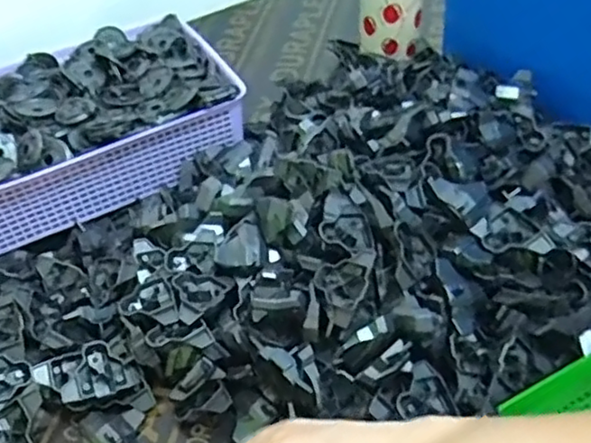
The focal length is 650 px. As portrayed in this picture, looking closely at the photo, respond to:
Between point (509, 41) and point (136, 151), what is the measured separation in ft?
1.373

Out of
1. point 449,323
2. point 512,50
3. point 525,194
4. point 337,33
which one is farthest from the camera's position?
point 337,33

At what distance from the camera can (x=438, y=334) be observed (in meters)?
0.487

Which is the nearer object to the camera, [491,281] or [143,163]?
[491,281]

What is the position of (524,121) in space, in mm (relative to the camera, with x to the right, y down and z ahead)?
(218, -96, 622)

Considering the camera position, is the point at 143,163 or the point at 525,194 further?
the point at 143,163

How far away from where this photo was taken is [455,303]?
0.492 m

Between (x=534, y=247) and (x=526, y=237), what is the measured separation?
14mm

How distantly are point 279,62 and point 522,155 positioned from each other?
14.74 inches

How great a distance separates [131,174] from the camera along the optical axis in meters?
0.639

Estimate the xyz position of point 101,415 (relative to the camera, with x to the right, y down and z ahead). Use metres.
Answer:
(-0.151, 0.150, 0.507)

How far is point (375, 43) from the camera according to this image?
75.8 centimetres

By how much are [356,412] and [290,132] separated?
0.276 metres

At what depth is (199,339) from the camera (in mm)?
496

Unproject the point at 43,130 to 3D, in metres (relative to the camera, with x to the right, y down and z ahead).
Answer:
(-0.248, -0.090, 0.622)

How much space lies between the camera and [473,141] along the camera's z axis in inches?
23.90

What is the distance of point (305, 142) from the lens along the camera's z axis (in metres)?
0.581

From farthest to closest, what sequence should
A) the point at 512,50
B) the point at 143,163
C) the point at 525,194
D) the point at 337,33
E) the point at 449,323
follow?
the point at 337,33 → the point at 512,50 → the point at 143,163 → the point at 525,194 → the point at 449,323

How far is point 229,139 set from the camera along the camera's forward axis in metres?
0.664

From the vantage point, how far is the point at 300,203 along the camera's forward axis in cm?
56.7

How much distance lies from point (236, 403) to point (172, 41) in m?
0.424

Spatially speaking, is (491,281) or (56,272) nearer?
(491,281)
